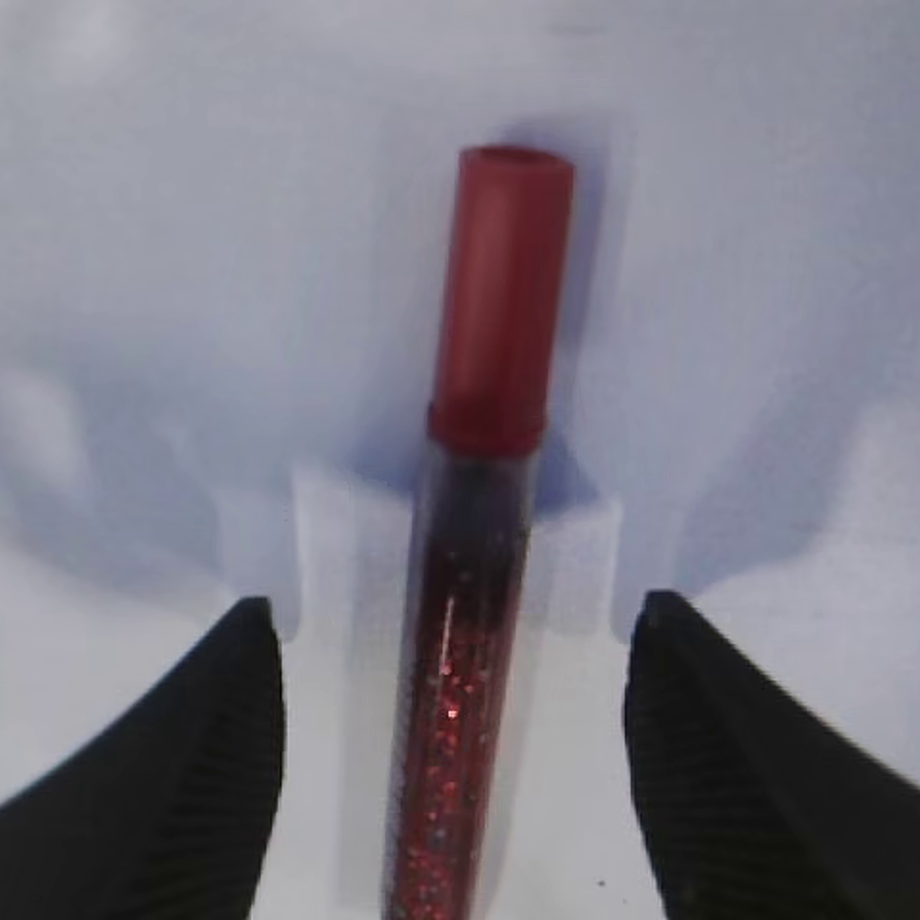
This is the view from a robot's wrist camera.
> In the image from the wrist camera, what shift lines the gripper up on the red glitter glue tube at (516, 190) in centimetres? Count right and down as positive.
(0.7, -5.5)
